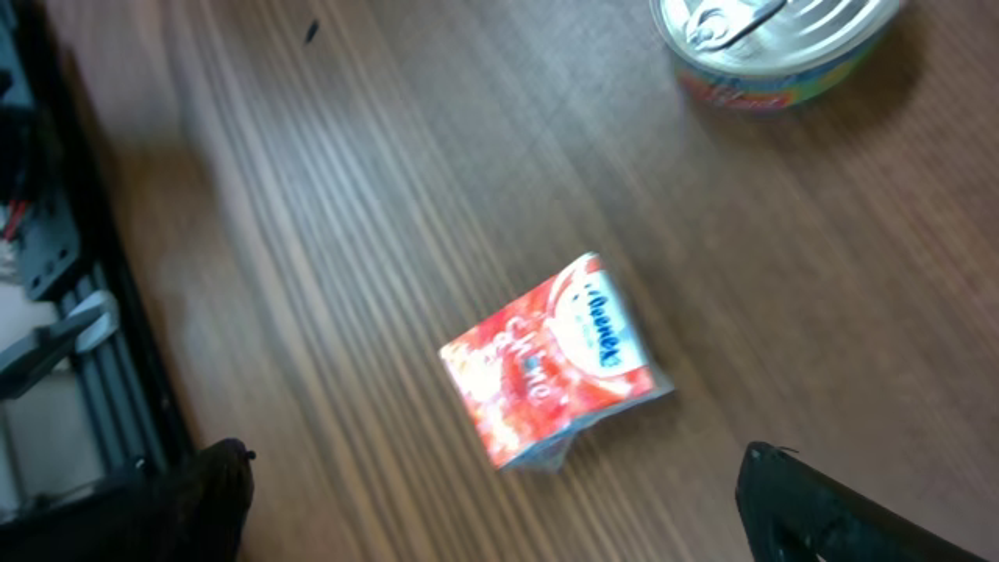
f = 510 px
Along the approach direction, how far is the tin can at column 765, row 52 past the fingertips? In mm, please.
101 millimeters
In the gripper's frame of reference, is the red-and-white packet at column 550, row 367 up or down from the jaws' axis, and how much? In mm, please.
down: 33 millimeters
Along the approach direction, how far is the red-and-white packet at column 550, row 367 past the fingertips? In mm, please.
80 millimeters
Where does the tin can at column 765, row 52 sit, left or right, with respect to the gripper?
right
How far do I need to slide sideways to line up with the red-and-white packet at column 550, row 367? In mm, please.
right: 19 millimeters
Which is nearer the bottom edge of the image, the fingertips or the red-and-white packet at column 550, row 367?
the fingertips
